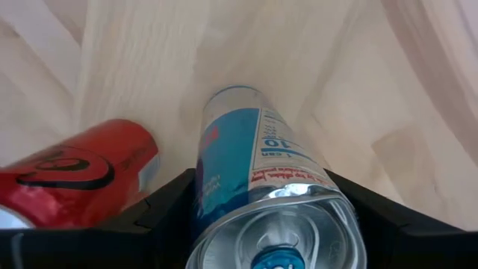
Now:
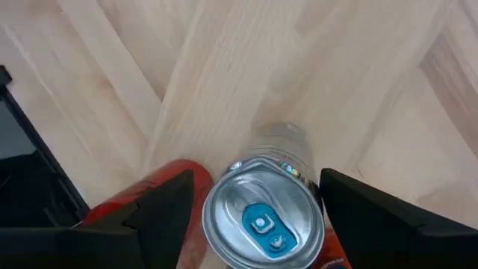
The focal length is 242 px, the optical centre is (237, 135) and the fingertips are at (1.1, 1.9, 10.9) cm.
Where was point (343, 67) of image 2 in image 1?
out of view
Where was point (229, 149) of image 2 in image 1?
[168, 108]
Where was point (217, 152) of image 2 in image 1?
[155, 112]
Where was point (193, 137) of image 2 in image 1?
[125, 93]
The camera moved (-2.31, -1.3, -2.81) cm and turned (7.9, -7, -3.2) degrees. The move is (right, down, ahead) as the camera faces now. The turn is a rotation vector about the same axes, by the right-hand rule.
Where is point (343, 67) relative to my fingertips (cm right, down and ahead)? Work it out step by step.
In image 1: out of view, so can't triangulate
Depth by eye ≈ 20.7 cm
Right of the camera = (x − centre x) × depth / focal length = (343 − 237) × 20.7 / 242 = 9.1 cm
Down from the camera = (y − centre y) × depth / focal length = (67 − 135) × 20.7 / 242 = -5.8 cm
From the fingertips = (right, down, depth) − fingertips = (9.1, -5.8, 20.7) − (1.1, 1.9, 10.9) = (8.0, -7.7, 9.8) cm
Between the fingers? no
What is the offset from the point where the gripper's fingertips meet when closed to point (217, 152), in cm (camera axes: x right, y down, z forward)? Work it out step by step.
In image 1: (155, 112)
Lens distortion: small
With the camera's turn undone = (155, 112) rotated by (-7.9, 7, 3.2) degrees = (188, 142)
Disparity in x = 188 − 217 = -29 px
Pixels from centre = 188 − 237 = -49 px
Depth = (focal length × move right − pixels from centre × move ahead) / disparity = (242 × (-2.31) − (-49) × (-2.81)) / (-29) = (-559.02 − 137.69) / (-29) = -696.71 / (-29) = 24.0 cm
Right of the camera = (x − centre x) × depth / focal length = (217 − 237) × 24.0 / 242 = -2.0 cm
Down from the camera = (y − centre y) × depth / focal length = (152 − 135) × 24.0 / 242 = 1.7 cm
From the fingertips = (right, down, depth) − fingertips = (-2.0, 1.7, 24.0) − (1.1, 1.9, 10.9) = (-3.1, -0.2, 13.1) cm
Between the fingers? no
